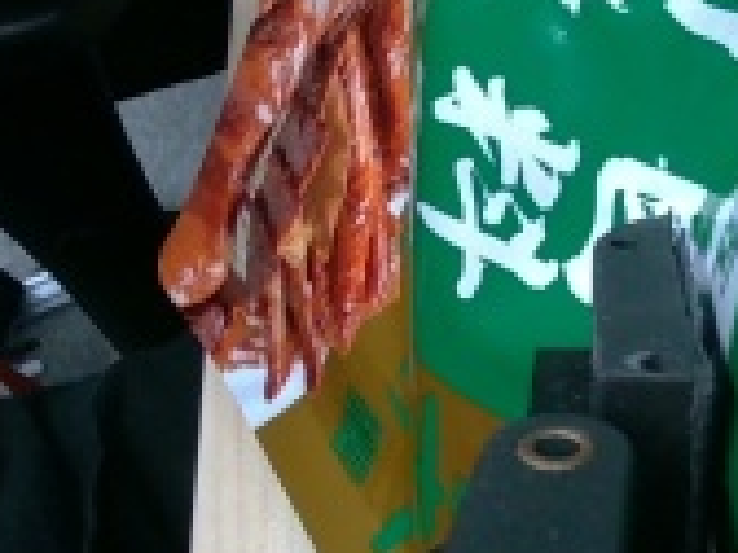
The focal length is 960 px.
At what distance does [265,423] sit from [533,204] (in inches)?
4.31

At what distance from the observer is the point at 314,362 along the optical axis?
0.657 ft

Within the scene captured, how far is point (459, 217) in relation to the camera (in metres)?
0.135

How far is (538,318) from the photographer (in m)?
0.120

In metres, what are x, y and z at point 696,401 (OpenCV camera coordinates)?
(0.025, 0.010, 0.071)

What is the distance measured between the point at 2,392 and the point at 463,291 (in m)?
1.187

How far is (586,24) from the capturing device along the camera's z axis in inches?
4.09

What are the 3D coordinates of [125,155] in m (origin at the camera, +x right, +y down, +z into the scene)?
(-0.112, -0.059, 0.492)

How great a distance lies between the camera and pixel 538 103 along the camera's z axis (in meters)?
0.113

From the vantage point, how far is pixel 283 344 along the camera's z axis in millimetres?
211

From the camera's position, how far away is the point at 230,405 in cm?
27.5

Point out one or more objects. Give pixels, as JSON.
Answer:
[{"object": "green film", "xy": [630, 28]}]

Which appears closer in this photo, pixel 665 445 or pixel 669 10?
pixel 665 445

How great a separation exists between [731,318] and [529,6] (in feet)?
0.212

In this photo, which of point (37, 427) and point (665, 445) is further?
point (37, 427)

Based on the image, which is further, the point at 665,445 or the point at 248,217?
the point at 248,217

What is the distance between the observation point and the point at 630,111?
0.101 metres

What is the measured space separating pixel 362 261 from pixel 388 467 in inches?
1.51
